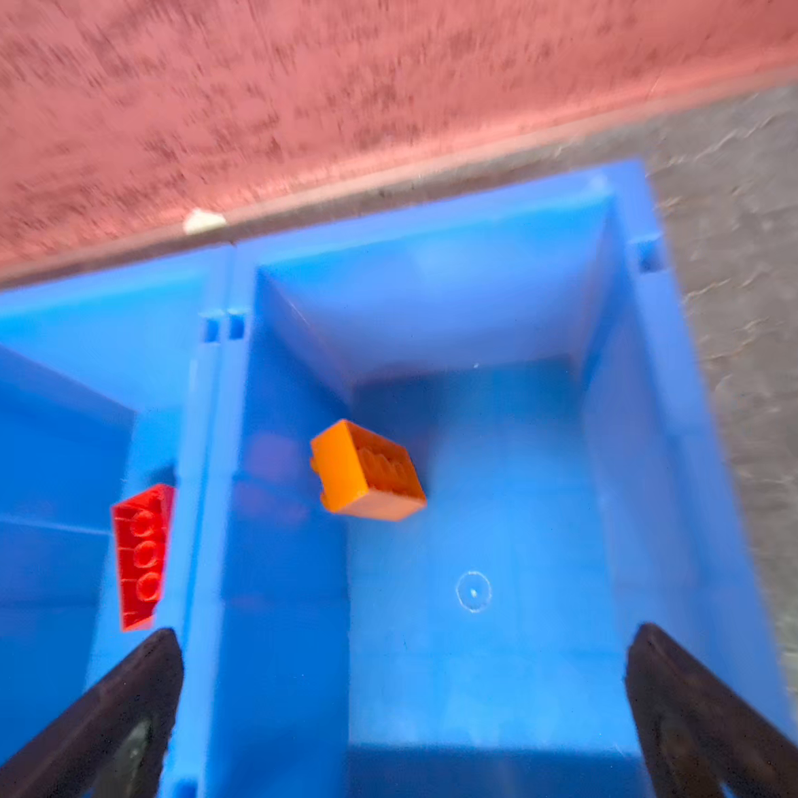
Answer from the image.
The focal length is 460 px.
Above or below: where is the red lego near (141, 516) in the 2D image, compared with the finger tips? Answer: Above.
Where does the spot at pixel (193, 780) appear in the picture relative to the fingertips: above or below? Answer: Below.
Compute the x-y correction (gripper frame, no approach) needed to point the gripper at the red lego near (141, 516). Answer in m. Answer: 0.136 m to the left; 0.078 m down.
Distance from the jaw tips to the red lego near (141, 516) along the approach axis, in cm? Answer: Approx. 13.3 cm.
